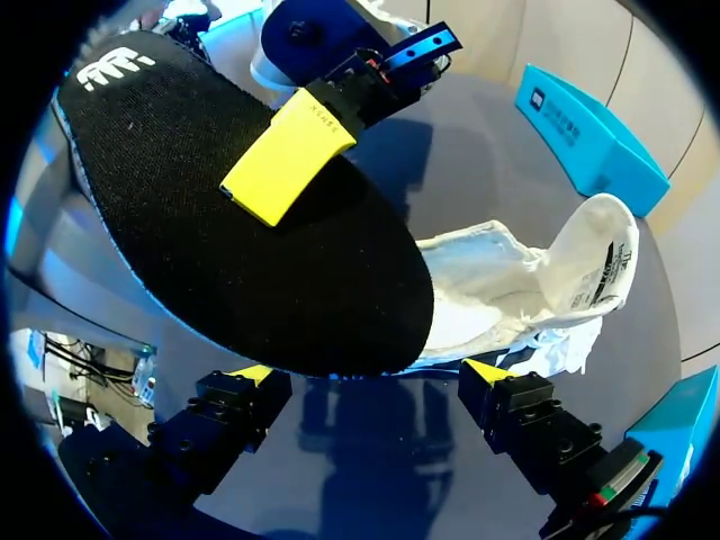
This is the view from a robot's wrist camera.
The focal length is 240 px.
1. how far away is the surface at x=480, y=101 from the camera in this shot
0.423 meters
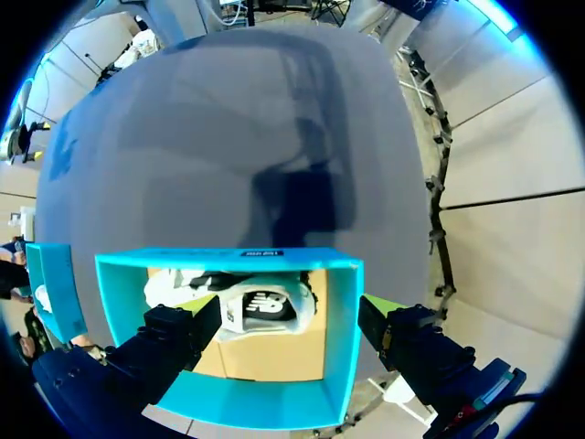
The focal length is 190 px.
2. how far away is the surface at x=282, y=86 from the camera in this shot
0.336 meters
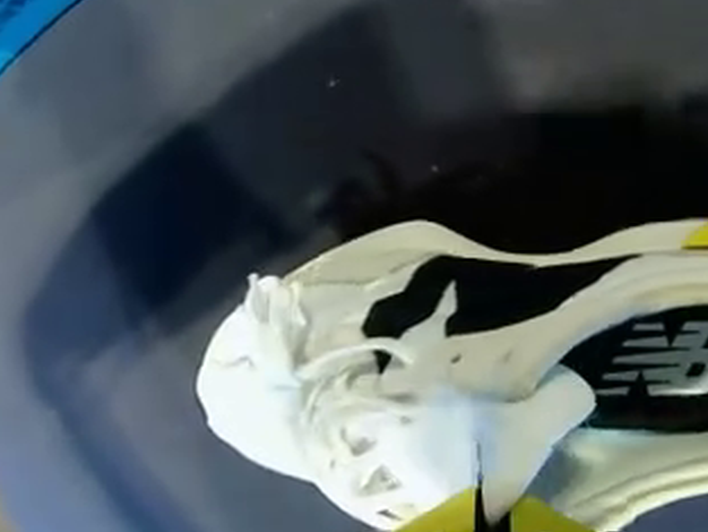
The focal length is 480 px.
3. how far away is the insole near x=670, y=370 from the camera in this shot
0.147 meters
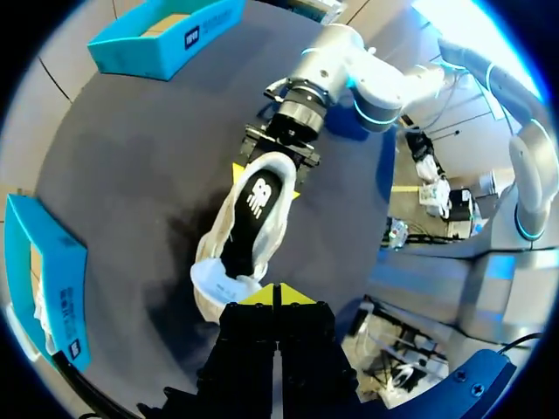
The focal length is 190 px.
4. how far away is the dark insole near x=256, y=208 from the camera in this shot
0.295 meters
